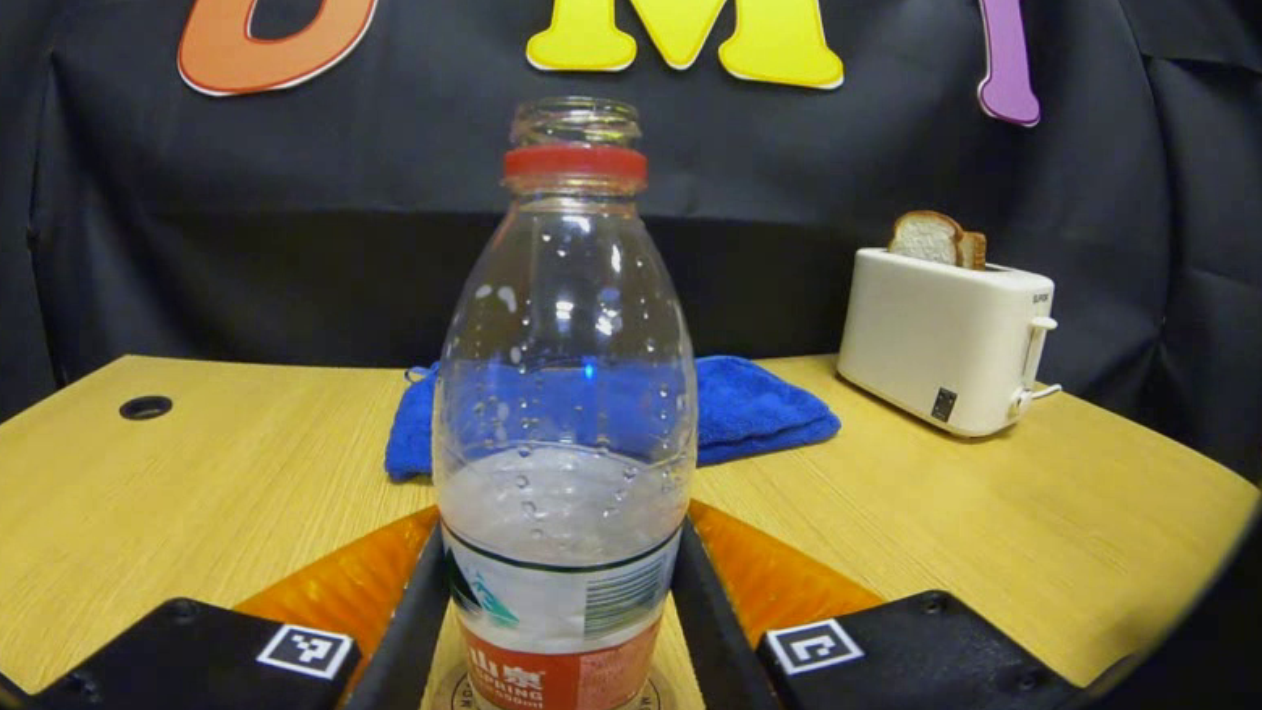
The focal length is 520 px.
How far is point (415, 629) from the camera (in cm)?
8.6
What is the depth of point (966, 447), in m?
0.319
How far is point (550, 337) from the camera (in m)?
0.095
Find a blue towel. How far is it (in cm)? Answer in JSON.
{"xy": [761, 418], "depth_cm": 36.1}
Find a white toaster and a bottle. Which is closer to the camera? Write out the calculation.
White toaster: at (948, 325), depth ≈ 34.4 cm
Bottle: at (567, 406), depth ≈ 9.4 cm
Depths: 9.4 < 34.4
Closer to the camera: bottle
